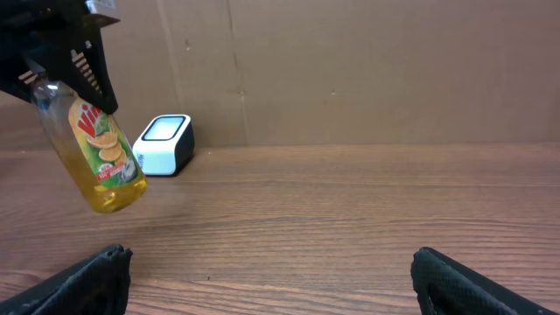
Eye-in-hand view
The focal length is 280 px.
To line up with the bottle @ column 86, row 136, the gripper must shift left.
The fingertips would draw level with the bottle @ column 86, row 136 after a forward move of 16.5 cm.
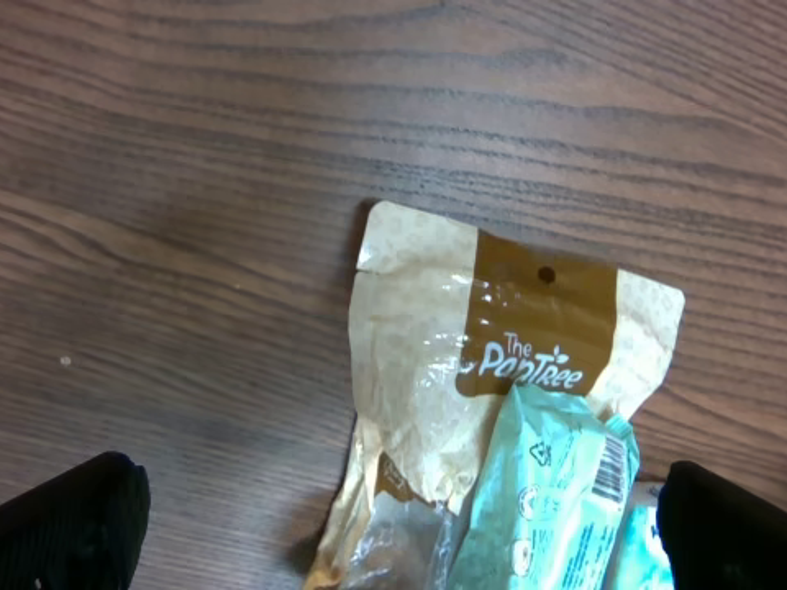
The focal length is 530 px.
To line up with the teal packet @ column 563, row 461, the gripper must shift right.
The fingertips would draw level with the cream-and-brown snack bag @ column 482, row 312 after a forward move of 10.7 cm.
